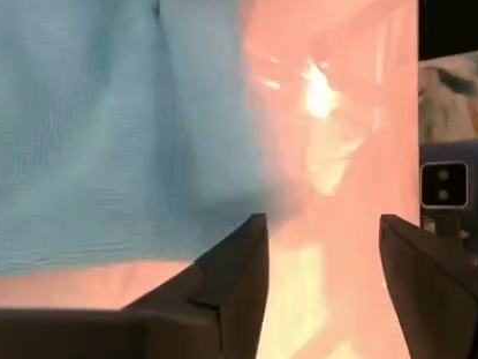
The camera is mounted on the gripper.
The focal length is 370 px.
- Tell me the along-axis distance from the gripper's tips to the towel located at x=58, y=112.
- 4.2 centimetres
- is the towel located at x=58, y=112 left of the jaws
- yes
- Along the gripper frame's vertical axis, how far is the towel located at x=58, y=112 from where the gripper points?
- 2.9 centimetres up
